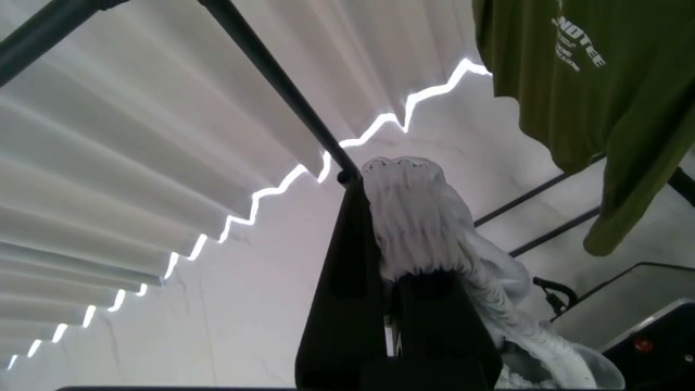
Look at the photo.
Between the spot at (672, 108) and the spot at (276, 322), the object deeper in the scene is the spot at (276, 322).
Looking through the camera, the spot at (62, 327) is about 1.75 m away.
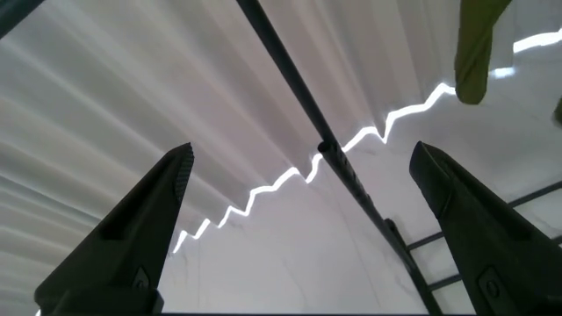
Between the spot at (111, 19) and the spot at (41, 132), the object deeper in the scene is the spot at (41, 132).
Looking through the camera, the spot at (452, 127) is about 1.18 m away.
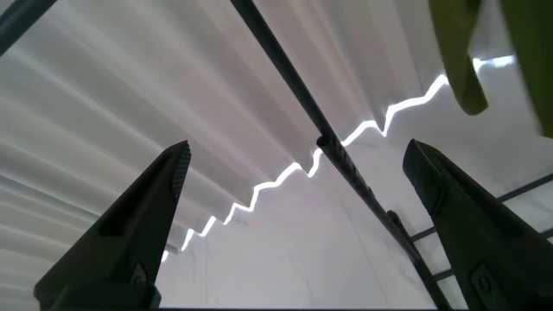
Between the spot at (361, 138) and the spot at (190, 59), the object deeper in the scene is the spot at (361, 138).
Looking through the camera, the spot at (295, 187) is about 1.43 m away.
